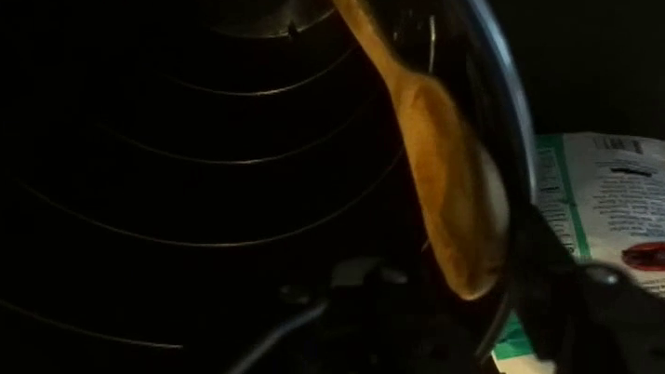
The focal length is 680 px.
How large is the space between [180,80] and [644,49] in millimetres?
290

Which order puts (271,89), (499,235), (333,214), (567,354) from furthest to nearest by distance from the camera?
(271,89) → (333,214) → (499,235) → (567,354)

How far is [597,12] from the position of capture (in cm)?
41.6

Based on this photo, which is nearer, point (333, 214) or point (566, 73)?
point (333, 214)

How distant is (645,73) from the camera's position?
43.8cm

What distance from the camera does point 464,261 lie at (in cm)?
16.8

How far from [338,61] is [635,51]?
0.191 meters

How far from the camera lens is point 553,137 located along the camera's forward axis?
1.537 ft

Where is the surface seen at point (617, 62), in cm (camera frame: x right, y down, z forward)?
(18.3, -8.0, 43.6)

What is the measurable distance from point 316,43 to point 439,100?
0.819ft

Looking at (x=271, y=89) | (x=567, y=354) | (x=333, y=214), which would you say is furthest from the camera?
(x=271, y=89)

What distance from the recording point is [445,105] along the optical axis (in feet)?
0.582

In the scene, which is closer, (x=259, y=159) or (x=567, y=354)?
(x=567, y=354)

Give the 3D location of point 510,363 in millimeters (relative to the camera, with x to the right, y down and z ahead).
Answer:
(93, 92, 360)

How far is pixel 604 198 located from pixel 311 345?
336mm

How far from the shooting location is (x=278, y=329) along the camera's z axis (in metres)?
0.111

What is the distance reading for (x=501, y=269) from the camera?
16.5 cm

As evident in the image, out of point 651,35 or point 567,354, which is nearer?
point 567,354

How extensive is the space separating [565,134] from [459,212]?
12.95 inches

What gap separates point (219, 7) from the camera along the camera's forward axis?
42.2 centimetres

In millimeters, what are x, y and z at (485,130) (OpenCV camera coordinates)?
(37, -14, 166)

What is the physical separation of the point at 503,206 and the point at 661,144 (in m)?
0.351

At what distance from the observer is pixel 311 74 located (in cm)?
41.0
